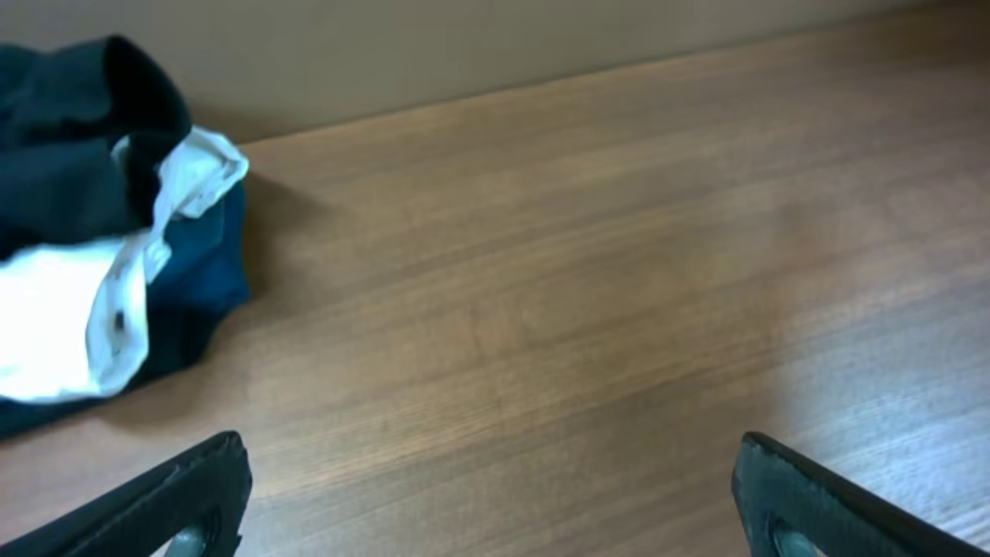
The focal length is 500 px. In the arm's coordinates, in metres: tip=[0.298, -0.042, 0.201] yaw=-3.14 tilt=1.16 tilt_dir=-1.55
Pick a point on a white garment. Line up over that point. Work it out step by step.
White garment: at (73, 319)
Where the gripper would land: below the picture
Error right in the picture ≈ -0.240 m
Error up in the picture ≈ 0.123 m
Picture right, in the arm's axes = (cos(yaw), sin(yaw)) = (cos(-3.14), sin(-3.14)) = (-1.000, -0.002)
Picture up, in the arm's axes = (-sin(yaw), cos(yaw)) = (0.002, -1.000)
Move = error right × picture right + error up × picture up = -0.240 × (-1.000, -0.002) + 0.123 × (0.002, -1.000) = (0.240, -0.123) m
Goal = tip + move = (0.298, -0.042) + (0.240, -0.123) = (0.538, -0.165) m
Distance to move = √(0.240² + (-0.123)²) = 0.270 m
Already lined up (within 0.02 m)? 0.270 ≥ 0.02, so no
